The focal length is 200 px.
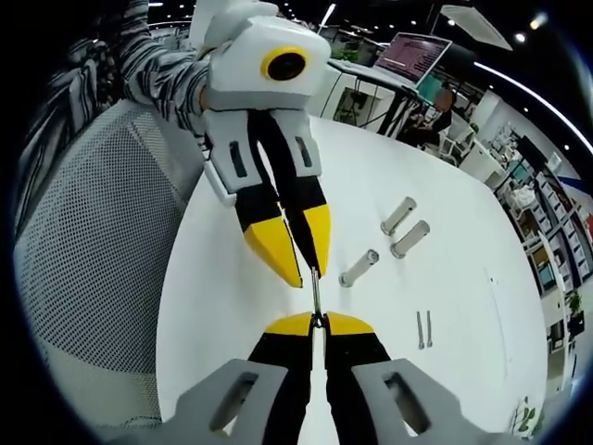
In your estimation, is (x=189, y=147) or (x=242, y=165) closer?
(x=242, y=165)

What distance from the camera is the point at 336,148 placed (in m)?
0.39

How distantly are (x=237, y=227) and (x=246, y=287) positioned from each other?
0.248 ft

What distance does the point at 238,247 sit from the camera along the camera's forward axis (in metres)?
0.21

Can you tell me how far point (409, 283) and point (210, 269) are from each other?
248mm

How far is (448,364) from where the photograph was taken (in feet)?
0.55

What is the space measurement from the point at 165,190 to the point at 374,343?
27.8cm

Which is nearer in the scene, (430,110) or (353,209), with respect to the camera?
(353,209)

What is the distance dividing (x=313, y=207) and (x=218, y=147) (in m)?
0.07

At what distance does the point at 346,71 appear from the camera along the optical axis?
39.1 cm

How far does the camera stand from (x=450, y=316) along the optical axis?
216mm

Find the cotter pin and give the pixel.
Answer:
[315, 295]

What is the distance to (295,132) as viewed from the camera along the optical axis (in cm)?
13.3

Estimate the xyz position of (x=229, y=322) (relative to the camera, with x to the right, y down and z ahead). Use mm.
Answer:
(-75, 91, 160)

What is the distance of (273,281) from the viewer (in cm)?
19.7

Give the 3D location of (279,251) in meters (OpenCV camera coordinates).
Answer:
(-0.016, 0.014, 0.108)

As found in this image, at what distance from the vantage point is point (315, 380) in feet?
0.47
